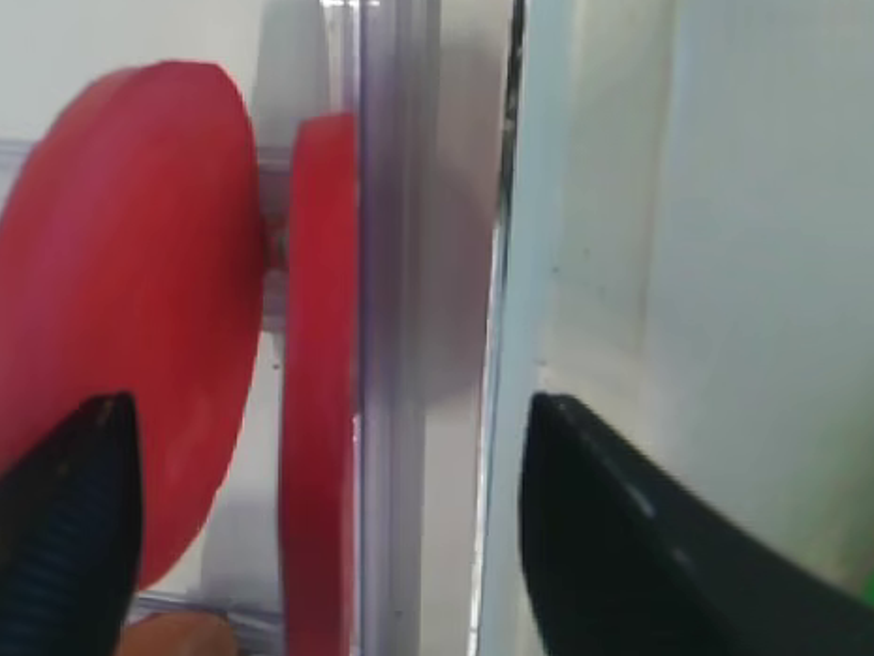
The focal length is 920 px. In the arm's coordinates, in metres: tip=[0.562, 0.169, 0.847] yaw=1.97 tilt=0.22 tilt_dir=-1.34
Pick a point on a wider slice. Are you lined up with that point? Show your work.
Wider slice: at (123, 318)
Spot straight below the gripper: (329, 430)
Gap right in the image ≈ -0.026 m
Gap up in the image ≈ 0.016 m
Image right, in the arm's axes = (cos(yaw), sin(yaw)) = (cos(1.97), sin(1.97)) = (-0.389, 0.921)
Image up, in the arm's axes = (-sin(yaw), cos(yaw)) = (-0.921, -0.389)
Move = gap right × image right + gap up × image up = -0.026 × (-0.389, 0.921) + 0.016 × (-0.921, -0.389) = (-0.005, -0.030) m
Target = tip + move = (0.562, 0.169) + (-0.005, -0.030) = (0.557, 0.139) m
Length of the move = √((-0.005)² + (-0.030)²) = 0.030 m
Lined up (within 0.02 m)? 0.030 ≥ 0.02, so no
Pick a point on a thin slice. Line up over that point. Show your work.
Thin slice: at (320, 374)
Spot straight below the gripper: (329, 430)
Gap right in the image ≈ 0.001 m
Gap up in the image ≈ 0.016 m
Image right, in the arm's axes = (cos(yaw), sin(yaw)) = (cos(1.97), sin(1.97)) = (-0.389, 0.921)
Image up, in the arm's axes = (-sin(yaw), cos(yaw)) = (-0.921, -0.389)
Move = gap right × image right + gap up × image up = 0.001 × (-0.389, 0.921) + 0.016 × (-0.921, -0.389) = (-0.015, -0.005) m
Target = tip + move = (0.562, 0.169) + (-0.015, -0.005) = (0.547, 0.164) m
Length of the move = √((-0.015)² + (-0.005)²) = 0.016 m
Lined up already (within 0.02 m)? 0.016 < 0.02, so yes
